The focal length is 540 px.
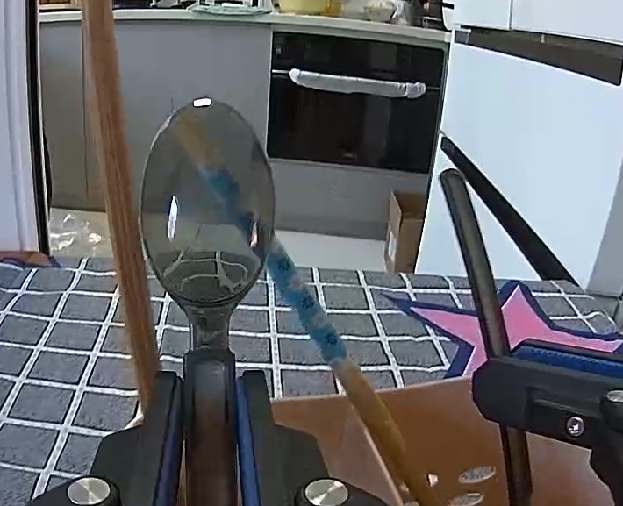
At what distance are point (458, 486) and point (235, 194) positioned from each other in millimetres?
138

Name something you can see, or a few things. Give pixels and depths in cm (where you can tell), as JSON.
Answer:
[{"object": "dark spoon", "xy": [207, 203], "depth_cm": 12.2}, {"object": "wooden chopstick", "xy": [110, 176]}, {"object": "white fridge", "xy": [540, 1], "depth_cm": 72.4}, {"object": "tan utensil holder", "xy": [453, 439], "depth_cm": 17.3}, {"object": "blue-patterned chopstick", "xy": [304, 299]}]

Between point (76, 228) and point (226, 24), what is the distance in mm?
1001

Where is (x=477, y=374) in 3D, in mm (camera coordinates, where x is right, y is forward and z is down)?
(49, 149, 34)

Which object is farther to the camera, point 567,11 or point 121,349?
point 567,11

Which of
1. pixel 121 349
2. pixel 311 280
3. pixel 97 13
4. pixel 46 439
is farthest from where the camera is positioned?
pixel 311 280

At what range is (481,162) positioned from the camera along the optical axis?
3.423 ft

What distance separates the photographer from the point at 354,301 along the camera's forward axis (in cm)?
46.6

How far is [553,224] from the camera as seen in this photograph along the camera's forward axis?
69.3 centimetres

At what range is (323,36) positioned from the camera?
1726 millimetres

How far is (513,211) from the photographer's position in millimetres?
846

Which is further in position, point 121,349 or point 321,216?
point 321,216

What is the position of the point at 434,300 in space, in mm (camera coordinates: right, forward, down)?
(112, 481, 42)

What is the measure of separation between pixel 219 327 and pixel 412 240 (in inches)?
60.05

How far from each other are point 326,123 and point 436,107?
1.297 feet

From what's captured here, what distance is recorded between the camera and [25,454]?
258mm

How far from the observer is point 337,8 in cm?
204.2

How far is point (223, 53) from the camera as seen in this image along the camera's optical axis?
68.42 inches
